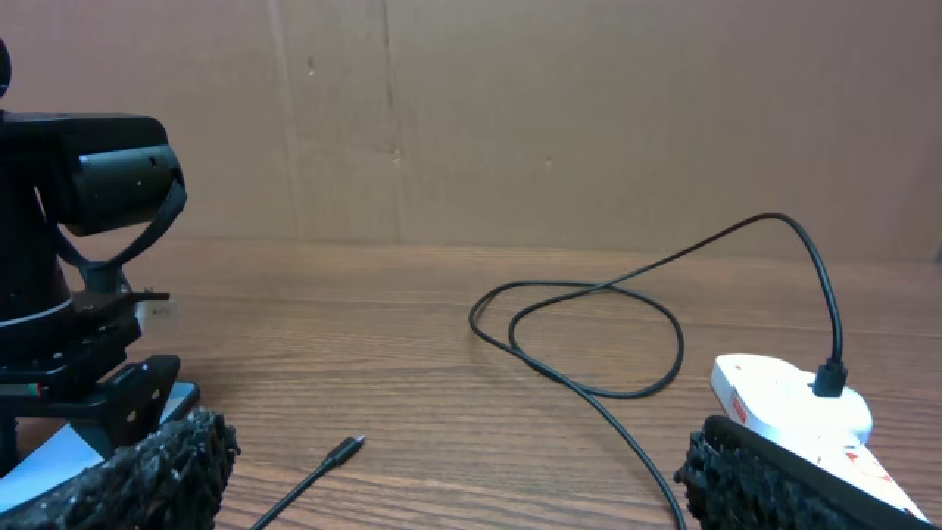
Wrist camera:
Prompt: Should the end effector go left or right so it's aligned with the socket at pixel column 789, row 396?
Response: right

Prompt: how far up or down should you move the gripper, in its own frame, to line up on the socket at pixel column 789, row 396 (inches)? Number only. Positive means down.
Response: 5.4

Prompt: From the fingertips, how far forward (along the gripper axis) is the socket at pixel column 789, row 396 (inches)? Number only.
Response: 6.9

